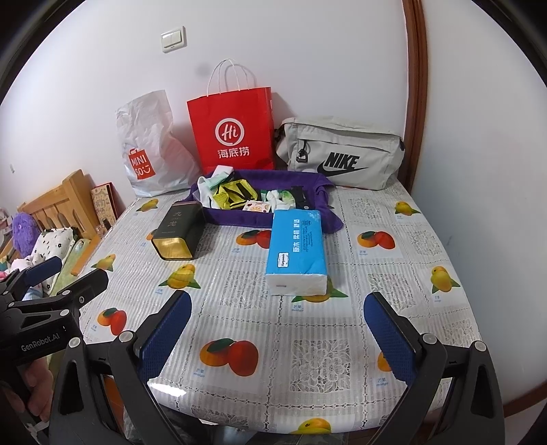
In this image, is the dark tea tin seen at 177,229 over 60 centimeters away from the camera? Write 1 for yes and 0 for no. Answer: 0
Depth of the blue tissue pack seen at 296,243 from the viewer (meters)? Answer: Somewhere near 0.328 meters.
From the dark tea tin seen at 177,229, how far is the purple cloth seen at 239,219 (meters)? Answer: They're about 0.138 meters apart.
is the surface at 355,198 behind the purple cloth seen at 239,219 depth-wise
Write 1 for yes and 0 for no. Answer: 1
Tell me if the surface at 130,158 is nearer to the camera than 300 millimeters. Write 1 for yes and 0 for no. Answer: 0
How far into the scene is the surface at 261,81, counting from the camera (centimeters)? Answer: It's about 54.3 centimeters away.
